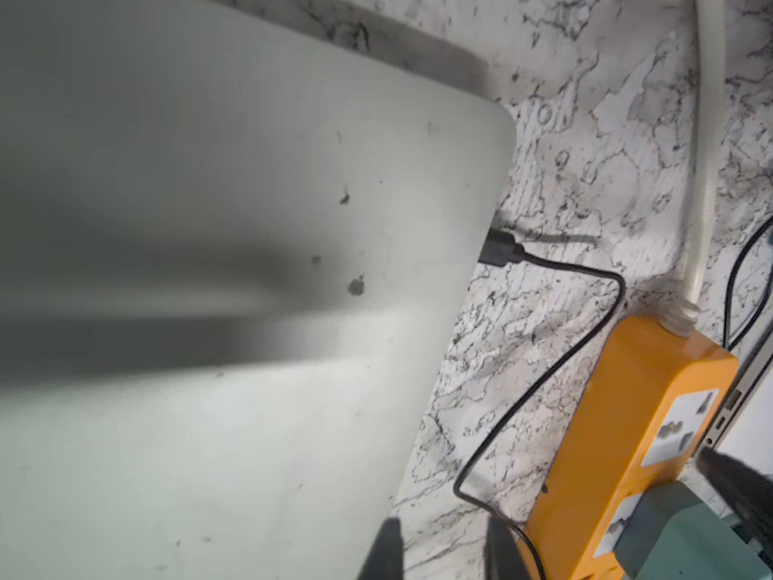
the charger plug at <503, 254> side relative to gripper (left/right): Right
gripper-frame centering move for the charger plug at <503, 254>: 19 mm to the right, 30 mm up
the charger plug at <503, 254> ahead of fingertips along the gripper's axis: 58 mm
